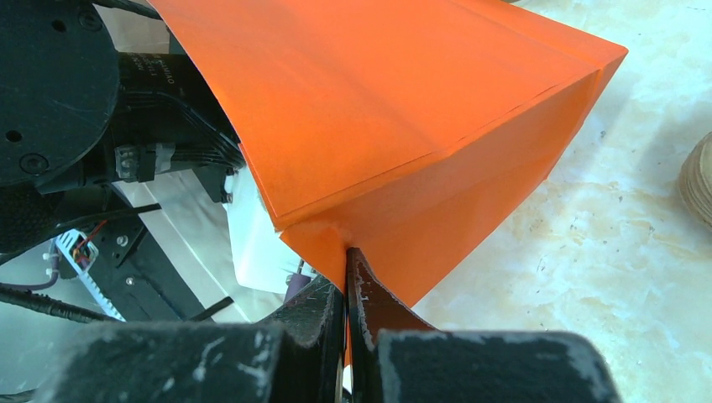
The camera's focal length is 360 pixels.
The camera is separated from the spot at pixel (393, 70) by 0.156 m.
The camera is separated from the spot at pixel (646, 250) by 0.269 m.
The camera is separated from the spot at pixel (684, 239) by 0.262 m.
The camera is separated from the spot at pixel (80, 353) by 0.032 m.
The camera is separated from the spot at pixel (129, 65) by 0.151 m.
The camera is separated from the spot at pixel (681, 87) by 0.287 m.
